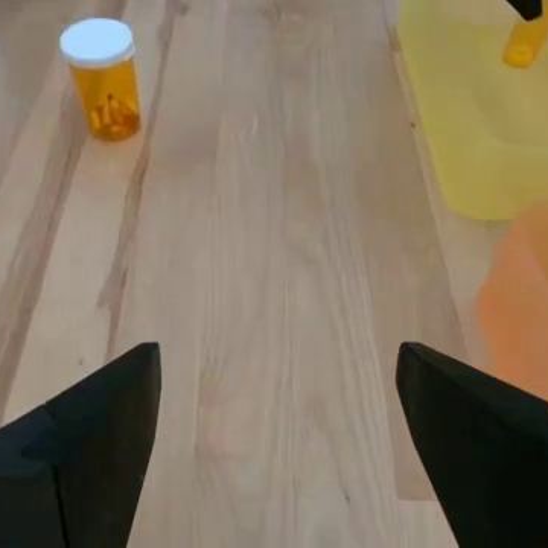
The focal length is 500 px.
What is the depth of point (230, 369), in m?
0.25
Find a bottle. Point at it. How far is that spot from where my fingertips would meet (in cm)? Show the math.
Where the fingertips would meet: at (277, 361), depth ≈ 10.9 cm
Bottle: at (98, 38), depth ≈ 30.2 cm
Forward = object depth - fingertip depth = 30.2 - 10.9 = 19.3 cm
Right of the fingertips ≈ -9.2 cm
Down from the fingertips ≈ -16.5 cm
Distance = √(forward² + right² + down²) = √(19.3² + (-9.2)² + (-16.5)²) = 27.0 cm
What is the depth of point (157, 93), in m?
0.38
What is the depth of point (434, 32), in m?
0.43
